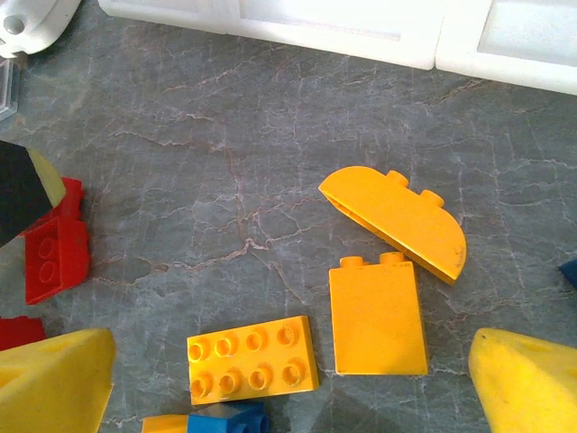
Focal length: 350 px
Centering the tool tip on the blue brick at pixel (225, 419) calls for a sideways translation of 27 millimeters to the left.
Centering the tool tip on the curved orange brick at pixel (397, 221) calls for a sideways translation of 39 millimeters to the right.
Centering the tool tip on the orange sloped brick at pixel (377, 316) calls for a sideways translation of 30 millimeters to the right.
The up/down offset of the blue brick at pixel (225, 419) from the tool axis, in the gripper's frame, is 61 millimeters down.
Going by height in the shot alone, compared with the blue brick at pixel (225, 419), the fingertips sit higher.
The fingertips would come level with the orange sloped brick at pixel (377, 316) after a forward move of 29 millimeters.
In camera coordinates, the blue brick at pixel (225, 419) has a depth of 138 millimeters.
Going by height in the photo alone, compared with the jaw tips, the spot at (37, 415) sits lower.
